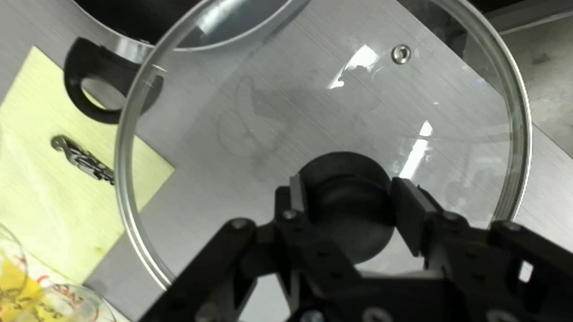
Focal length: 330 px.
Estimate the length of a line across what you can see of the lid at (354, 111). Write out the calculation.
Real size ~ 25.3 cm
Edges: (115, 157), (521, 80)
Size in pixels = sqrt((521 - 115)**2 + (157 - 80)**2) = 413 px
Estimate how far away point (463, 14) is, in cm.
19.2
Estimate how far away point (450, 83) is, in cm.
33.9
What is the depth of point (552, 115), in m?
1.099
